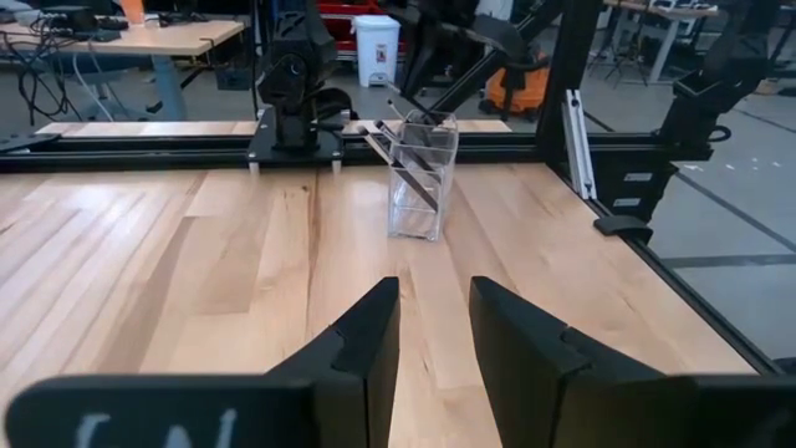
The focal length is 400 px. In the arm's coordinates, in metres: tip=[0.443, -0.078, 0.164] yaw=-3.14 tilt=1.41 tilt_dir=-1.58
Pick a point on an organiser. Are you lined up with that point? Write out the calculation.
Organiser: pixel (418, 177)
Spot straight below the gripper: below the picture
Gap right in the picture ≈ 0.010 m
Gap up in the picture ≈ 0.300 m
Picture right, in the arm's axes = (cos(yaw), sin(yaw)) = (cos(-3.14), sin(-3.14)) = (-1.000, -0.002)
Picture up, in the arm's axes = (-sin(yaw), cos(yaw)) = (0.002, -1.000)
Move = gap right × picture right + gap up × picture up = 0.010 × (-1.000, -0.002) + 0.300 × (0.002, -1.000) = (-0.009, -0.300) m
Target = tip + move = (0.443, -0.078) + (-0.009, -0.300) = (0.434, -0.378) m
Length of the move = √((-0.009)² + (-0.300)²) = 0.300 m
Lined up (within 0.02 m)? 0.300 ≥ 0.02, so no
